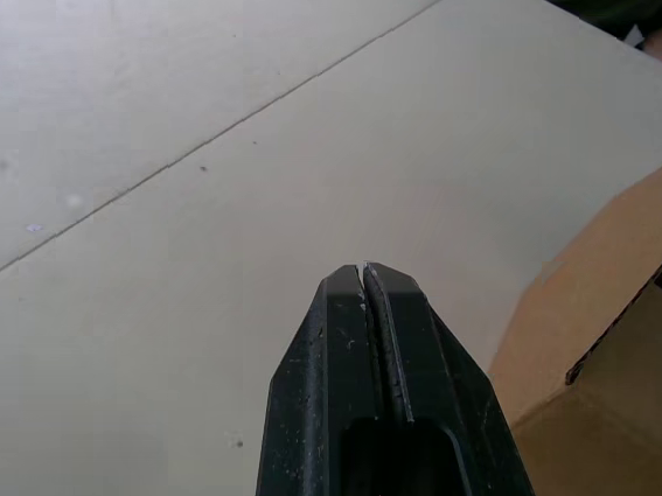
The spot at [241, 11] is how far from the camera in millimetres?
The photo places the spot at [241, 11] at a depth of 297 mm.
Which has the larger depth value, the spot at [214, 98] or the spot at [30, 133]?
Between the spot at [214, 98] and the spot at [30, 133], the object deeper in the scene is the spot at [214, 98].
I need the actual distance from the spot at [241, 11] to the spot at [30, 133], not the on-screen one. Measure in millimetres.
Going straight from the spot at [241, 11] to the spot at [30, 133] covers 164 mm.
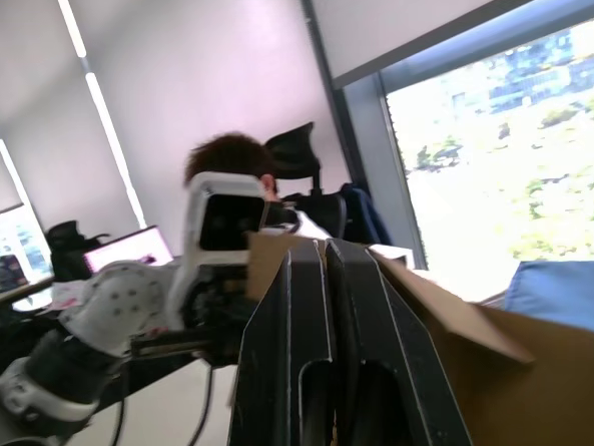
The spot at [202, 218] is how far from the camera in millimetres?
The photo places the spot at [202, 218] at a depth of 232 mm.
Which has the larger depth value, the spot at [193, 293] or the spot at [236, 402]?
Between the spot at [193, 293] and the spot at [236, 402], the object deeper in the scene is the spot at [193, 293].
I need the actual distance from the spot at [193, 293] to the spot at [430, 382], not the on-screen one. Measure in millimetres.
Going straight from the spot at [193, 293] to the spot at [430, 382] covers 199 mm.
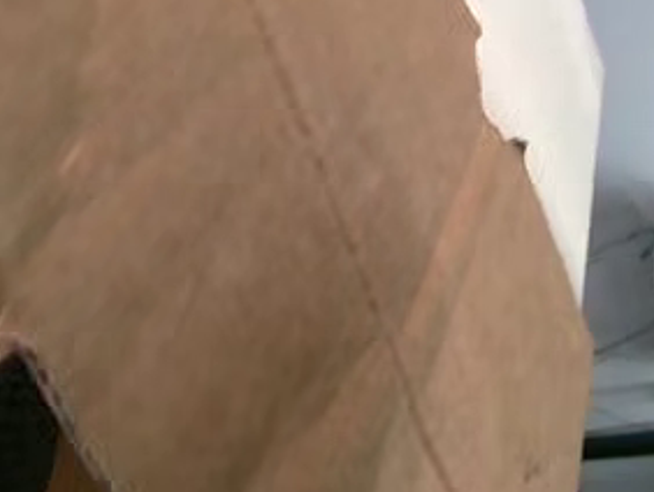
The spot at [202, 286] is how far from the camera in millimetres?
The photo places the spot at [202, 286] at a depth of 76 mm.
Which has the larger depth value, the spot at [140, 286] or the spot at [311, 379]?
Between the spot at [140, 286] and the spot at [311, 379], the object deeper in the scene is the spot at [311, 379].
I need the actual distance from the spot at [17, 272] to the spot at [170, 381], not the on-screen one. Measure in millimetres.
Going straight from the spot at [17, 272] to the spot at [170, 381] covers 17 mm.
